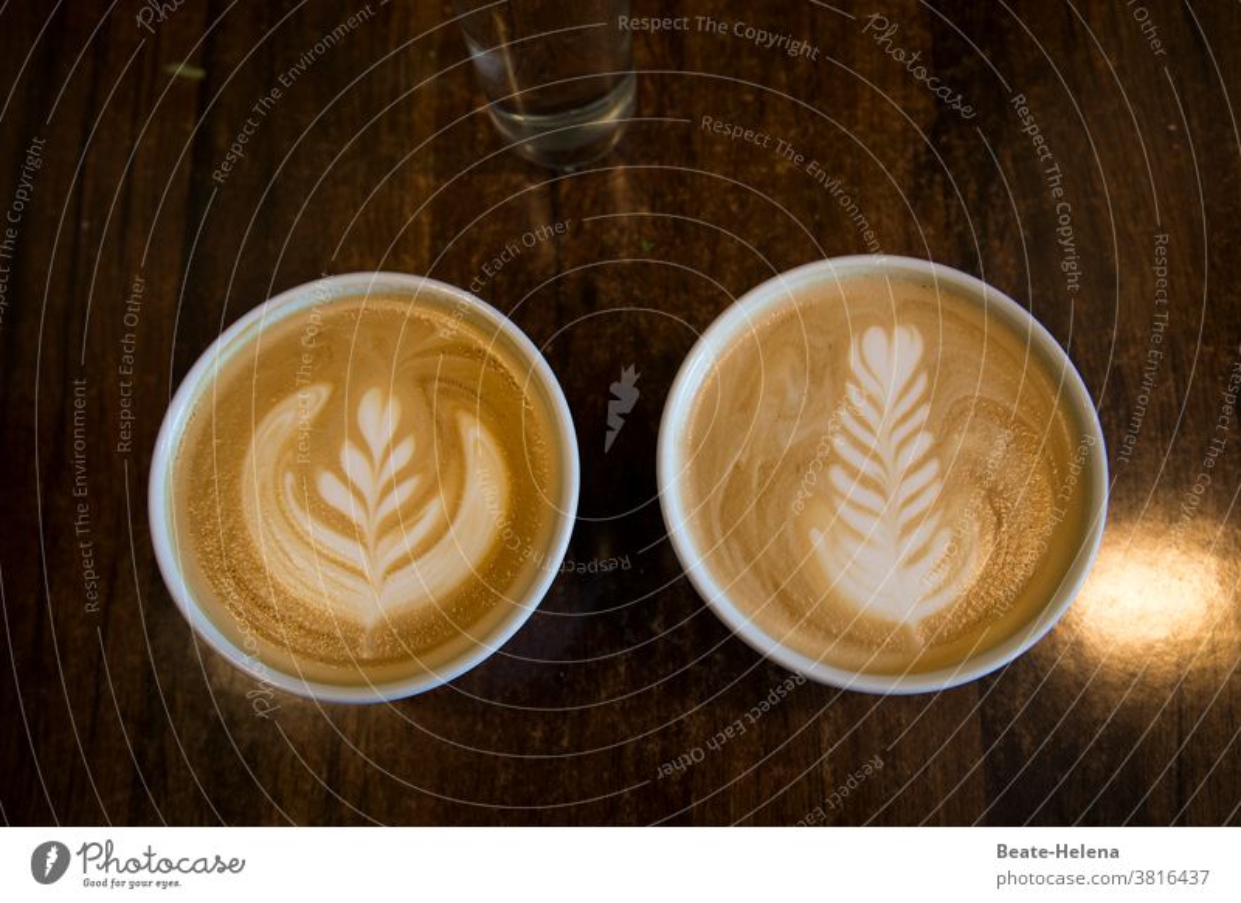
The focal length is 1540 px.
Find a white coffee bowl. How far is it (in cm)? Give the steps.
Location: (770, 304)
Endpoints: (686, 360), (1080, 587)
Size in the image = √((1080 − 686)² + (587 − 360)²) = 455 px
Physical size ≈ 11.0 cm
Distance = focal length × physical size / size in the image = 1540 × 11.0 / 455 = 37.2 cm
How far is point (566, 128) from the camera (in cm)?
42.0
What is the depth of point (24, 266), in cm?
42.2
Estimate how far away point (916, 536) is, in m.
0.380
